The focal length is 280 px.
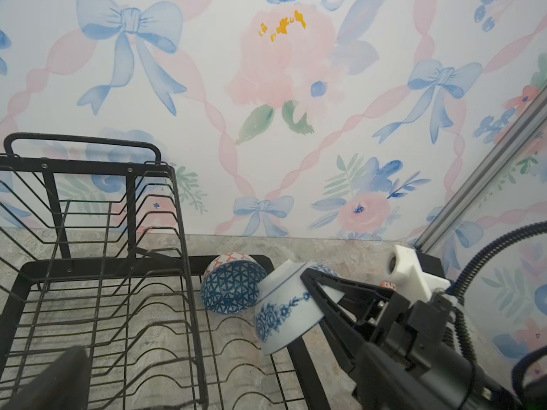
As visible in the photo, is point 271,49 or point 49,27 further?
point 271,49

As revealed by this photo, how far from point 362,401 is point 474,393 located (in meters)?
0.177

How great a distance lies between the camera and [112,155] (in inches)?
18.12

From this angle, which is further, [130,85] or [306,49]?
[306,49]

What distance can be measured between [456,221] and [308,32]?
2.057ft

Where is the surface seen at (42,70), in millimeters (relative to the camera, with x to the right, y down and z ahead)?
(-341, -187, 351)

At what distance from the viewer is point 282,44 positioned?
452mm

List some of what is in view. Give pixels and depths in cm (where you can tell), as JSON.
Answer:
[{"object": "tilted blue-white floral bowl", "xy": [283, 311], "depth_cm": 27.1}, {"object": "blue geometric bowl", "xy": [229, 289], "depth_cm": 46.0}, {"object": "black wire dish rack", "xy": [90, 289]}]

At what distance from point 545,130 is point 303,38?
56.4 centimetres

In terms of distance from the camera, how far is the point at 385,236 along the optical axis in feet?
2.755

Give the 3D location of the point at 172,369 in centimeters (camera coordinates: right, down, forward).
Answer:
(-14.6, 22.1, 37.9)

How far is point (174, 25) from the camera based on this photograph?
38.2 centimetres

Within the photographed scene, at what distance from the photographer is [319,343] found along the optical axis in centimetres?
52.4

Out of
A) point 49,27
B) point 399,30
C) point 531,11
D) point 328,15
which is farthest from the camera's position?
point 531,11

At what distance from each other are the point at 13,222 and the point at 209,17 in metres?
0.520

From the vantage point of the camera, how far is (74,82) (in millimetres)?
375

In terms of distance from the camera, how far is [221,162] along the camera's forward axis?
54.4cm

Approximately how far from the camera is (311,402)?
1.300ft
